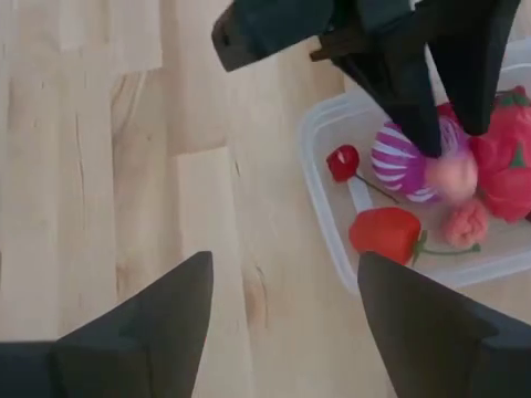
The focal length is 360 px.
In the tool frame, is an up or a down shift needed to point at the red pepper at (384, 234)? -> down
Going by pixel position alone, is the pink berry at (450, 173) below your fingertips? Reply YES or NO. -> NO
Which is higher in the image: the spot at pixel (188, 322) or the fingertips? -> the fingertips
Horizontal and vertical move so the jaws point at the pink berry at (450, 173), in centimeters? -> right 9.7cm, then up 0.1cm
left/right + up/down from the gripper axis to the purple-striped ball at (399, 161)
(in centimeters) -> right 7.4cm, then up 0.3cm
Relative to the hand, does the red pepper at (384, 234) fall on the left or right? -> right
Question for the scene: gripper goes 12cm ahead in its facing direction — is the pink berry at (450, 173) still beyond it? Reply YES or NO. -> NO
